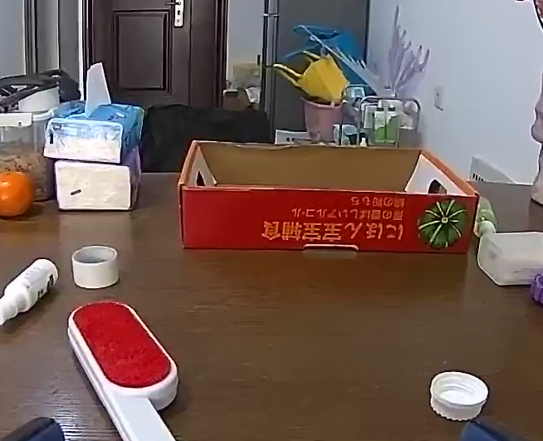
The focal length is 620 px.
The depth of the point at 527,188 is 37.8 inches.
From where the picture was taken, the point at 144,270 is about 23.6 inches away.
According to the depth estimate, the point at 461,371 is 17.6 inches from the camera.
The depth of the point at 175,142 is 81.6 inches.
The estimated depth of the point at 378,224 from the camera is 25.7 inches.
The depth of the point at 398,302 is 21.9 inches.
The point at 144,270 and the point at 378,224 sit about 9.7 inches from each other.
